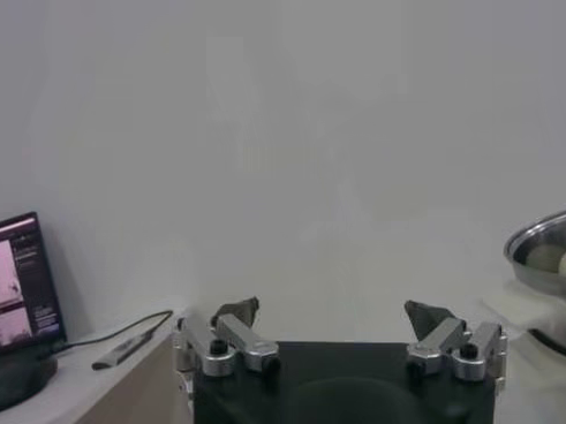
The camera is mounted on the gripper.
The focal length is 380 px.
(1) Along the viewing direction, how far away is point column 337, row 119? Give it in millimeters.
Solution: 666
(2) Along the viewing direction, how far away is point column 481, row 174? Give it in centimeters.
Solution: 62.9
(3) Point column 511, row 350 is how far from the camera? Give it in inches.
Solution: 14.0
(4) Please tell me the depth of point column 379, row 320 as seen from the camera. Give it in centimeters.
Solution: 67.9
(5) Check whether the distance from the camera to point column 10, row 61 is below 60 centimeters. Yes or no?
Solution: no
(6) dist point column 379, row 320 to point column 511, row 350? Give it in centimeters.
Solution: 33.2
